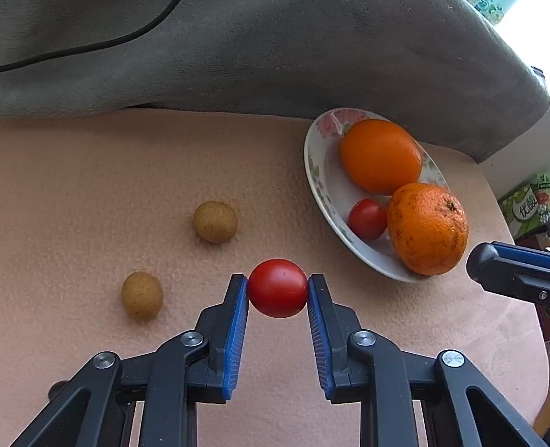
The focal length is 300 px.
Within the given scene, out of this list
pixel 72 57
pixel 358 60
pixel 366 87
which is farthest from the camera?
pixel 366 87

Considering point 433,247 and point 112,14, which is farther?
point 433,247

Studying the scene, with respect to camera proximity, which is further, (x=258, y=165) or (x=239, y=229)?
(x=258, y=165)

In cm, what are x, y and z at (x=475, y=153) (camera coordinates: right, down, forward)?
(32.0, -10.7, 38.0)

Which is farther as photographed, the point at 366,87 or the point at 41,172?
the point at 366,87

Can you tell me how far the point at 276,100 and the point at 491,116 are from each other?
0.962ft

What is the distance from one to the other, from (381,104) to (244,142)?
14.4cm

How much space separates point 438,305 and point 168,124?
286 millimetres

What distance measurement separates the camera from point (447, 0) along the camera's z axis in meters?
0.148

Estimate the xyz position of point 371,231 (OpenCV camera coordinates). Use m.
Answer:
(0.075, 0.007, 0.220)

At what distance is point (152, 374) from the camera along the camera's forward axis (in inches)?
2.53

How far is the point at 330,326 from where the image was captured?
0.086 m

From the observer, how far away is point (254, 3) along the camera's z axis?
13.6 cm

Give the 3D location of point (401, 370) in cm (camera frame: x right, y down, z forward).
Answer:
(3.3, 3.9, 6.5)

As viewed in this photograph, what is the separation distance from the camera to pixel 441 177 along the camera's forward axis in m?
0.281

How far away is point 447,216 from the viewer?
0.581ft

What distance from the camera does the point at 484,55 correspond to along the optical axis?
198mm

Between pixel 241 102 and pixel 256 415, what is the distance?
219 mm

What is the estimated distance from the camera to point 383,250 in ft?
0.728

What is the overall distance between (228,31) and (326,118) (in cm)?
12.7

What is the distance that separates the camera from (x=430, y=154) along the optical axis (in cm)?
33.3

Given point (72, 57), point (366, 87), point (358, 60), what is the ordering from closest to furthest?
point (72, 57) < point (358, 60) < point (366, 87)

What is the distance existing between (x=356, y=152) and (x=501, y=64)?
20.6cm
